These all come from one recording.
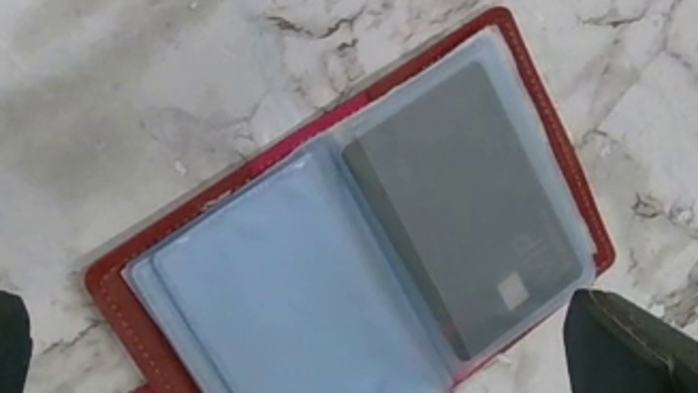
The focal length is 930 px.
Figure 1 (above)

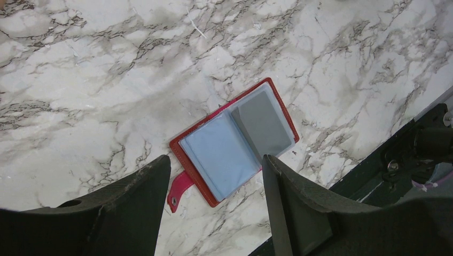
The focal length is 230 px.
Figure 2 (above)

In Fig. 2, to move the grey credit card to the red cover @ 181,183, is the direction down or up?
Down
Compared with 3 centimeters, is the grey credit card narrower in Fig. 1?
No
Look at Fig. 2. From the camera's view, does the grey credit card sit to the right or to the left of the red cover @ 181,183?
Right
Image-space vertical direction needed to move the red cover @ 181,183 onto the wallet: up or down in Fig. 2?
Up
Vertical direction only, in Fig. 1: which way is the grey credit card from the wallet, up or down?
Up
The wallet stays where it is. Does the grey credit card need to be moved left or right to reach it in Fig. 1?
Left
